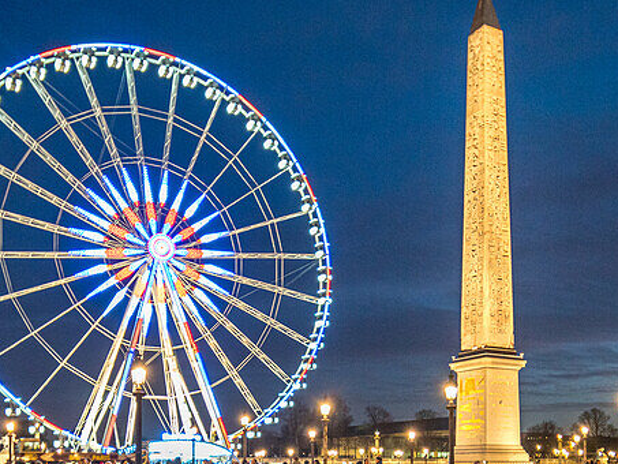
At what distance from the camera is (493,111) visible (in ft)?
121

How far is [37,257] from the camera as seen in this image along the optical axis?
28285 mm

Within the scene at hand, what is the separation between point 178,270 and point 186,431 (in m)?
7.63

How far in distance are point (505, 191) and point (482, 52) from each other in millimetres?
5495

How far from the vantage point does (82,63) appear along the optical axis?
29.5m

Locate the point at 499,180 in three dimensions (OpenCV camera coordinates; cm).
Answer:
(750, -196, 3691)

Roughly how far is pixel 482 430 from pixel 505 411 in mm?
1214

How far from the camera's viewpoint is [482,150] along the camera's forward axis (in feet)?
121

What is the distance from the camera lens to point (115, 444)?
3615 cm

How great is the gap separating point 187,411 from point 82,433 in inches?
171

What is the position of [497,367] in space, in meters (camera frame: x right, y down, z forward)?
(7.41, 5.37, 36.31)

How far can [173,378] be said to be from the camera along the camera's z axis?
32382mm

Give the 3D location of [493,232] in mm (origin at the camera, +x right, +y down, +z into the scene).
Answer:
(7165, 71, 36380)

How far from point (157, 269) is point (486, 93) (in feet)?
49.1

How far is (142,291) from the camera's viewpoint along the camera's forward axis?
30.0 meters

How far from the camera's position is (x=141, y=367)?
81.5 ft

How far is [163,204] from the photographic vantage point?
99.8 feet
